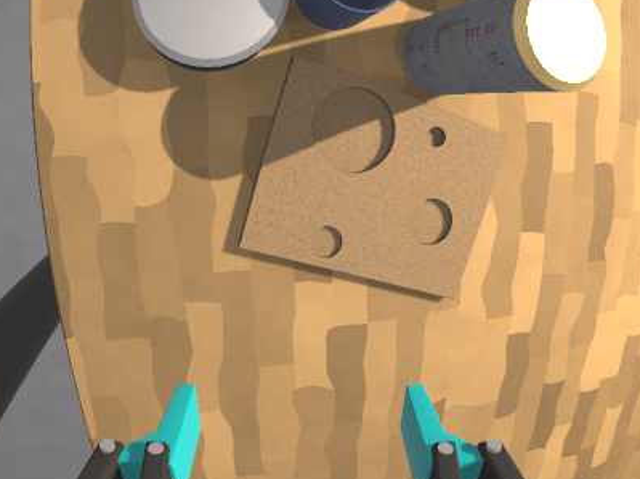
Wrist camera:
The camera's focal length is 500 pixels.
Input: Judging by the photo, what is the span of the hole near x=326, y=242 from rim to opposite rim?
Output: 2.1 cm
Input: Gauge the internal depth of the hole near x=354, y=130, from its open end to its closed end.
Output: 0.7 cm
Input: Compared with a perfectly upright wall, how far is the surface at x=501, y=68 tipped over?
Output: 0 deg
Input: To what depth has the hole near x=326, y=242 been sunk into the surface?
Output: 0.4 cm
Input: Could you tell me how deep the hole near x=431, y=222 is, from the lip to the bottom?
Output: 0.5 cm
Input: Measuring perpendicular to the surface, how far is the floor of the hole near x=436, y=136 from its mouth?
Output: 0.7 cm
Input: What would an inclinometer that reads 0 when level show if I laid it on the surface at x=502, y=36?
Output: 90 deg
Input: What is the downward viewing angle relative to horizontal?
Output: 71 deg
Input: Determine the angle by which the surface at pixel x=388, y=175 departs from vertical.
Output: 90 deg
